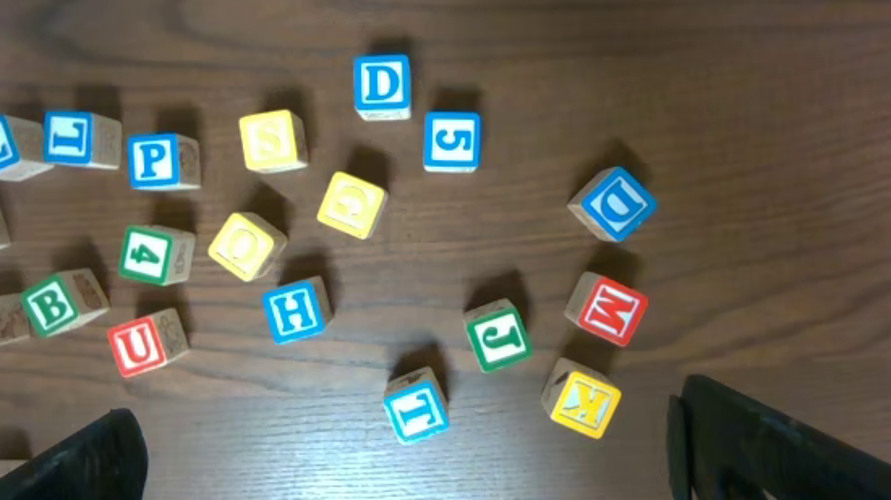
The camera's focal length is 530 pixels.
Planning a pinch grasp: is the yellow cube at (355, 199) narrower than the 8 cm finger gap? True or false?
true
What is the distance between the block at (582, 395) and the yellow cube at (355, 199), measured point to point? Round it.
~17 cm
